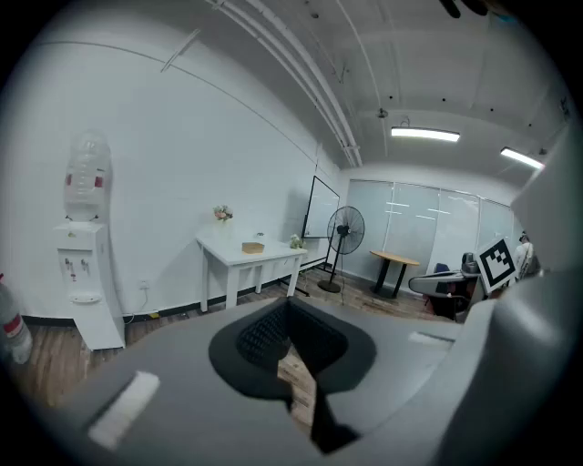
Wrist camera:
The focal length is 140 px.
Query: What depth does the camera see the surface at (287, 281) at?
Result: 2.28 meters
Query: How much more distant than the surface at (290, 126) is the surface at (309, 122)?
Result: 0.35 meters
Query: Does the surface at (266, 157) lie beyond 3 meters of the camera?
Result: no
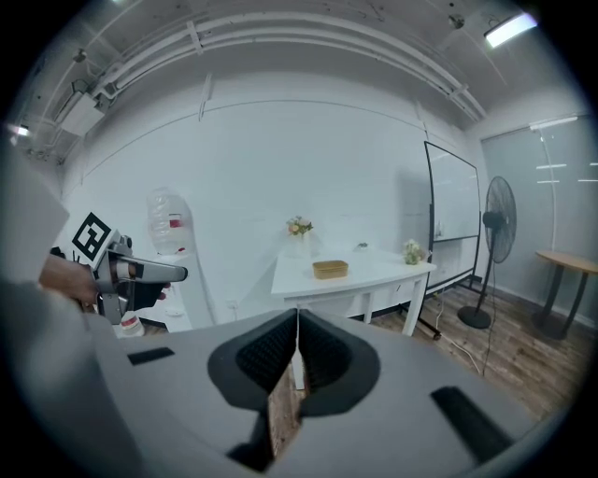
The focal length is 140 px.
Query: What depth does the camera see the surface at (292, 118) at?
Result: 0.98 meters
Query: How much more distant than the surface at (307, 294) is the surface at (315, 228)?
Result: 0.58 meters
Query: Does the surface at (303, 175) lie beyond 2 meters of the camera?
Result: no
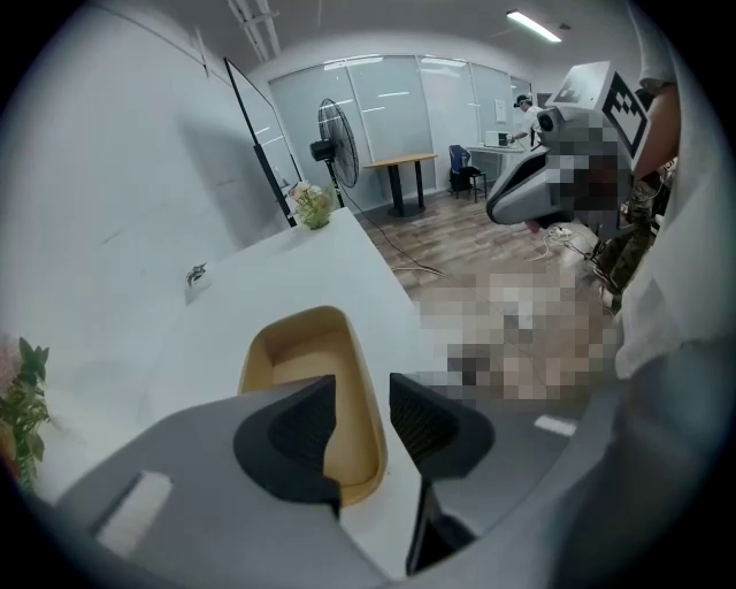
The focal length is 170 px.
Query: What depth does the camera see the surface at (405, 213) at?
Result: 2.36 meters
Query: How much more distant than the surface at (400, 305) is the surface at (395, 235)?
Result: 1.72 meters
Query: Does the surface at (328, 182) lie beyond 4 meters of the camera?
Result: no
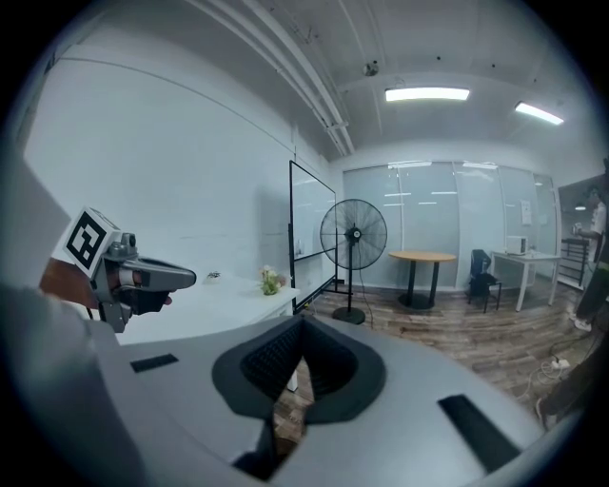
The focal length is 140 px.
Query: What depth does the camera see the surface at (279, 140) at?
Result: 1.46 meters
Query: How much more distant than the surface at (189, 146) is the surface at (314, 196)?
Result: 0.92 meters
Query: Does the surface at (240, 206) lie beyond 0.7 meters of the camera?
Result: yes
